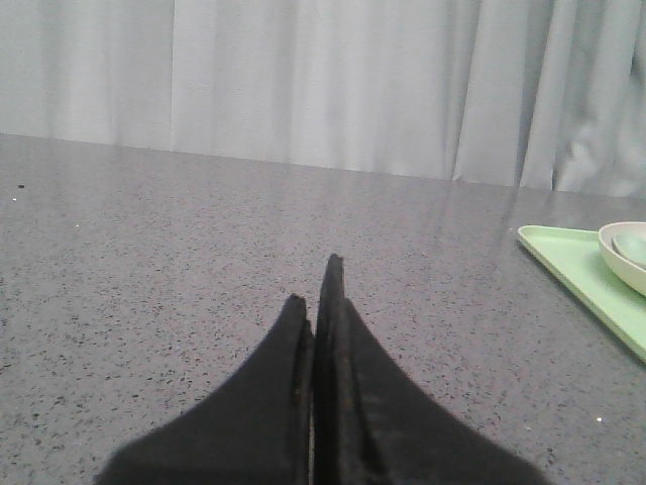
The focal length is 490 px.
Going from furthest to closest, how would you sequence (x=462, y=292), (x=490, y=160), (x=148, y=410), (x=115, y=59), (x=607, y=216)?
(x=490, y=160) > (x=115, y=59) > (x=607, y=216) > (x=462, y=292) > (x=148, y=410)

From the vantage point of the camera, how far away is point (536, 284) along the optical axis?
0.425 meters

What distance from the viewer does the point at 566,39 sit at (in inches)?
28.38

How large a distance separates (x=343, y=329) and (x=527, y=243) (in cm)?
43.8

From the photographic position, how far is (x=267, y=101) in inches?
29.30

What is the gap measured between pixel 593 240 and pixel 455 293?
246mm

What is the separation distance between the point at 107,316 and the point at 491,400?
0.232 metres

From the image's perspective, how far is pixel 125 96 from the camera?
735 mm

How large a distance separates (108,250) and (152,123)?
15.60 inches

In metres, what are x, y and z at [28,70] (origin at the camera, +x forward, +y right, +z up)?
(0.723, -0.427, 0.217)

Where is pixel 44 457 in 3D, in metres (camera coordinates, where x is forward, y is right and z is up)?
(0.205, -0.115, -0.098)

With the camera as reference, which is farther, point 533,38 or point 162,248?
point 533,38

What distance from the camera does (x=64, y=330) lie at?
0.954ft

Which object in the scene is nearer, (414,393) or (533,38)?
(414,393)

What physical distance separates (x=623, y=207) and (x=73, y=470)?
2.508ft

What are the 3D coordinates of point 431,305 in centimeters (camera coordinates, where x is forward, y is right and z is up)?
(36.7, 8.0, -6.3)

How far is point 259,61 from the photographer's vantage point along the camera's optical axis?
724 mm

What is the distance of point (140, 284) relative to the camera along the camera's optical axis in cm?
35.3

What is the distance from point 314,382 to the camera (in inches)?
4.26

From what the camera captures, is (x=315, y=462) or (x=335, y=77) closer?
(x=315, y=462)

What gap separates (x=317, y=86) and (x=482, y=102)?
249 mm

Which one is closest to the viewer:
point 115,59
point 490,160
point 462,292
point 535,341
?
point 535,341

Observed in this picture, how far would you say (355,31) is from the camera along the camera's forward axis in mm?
715
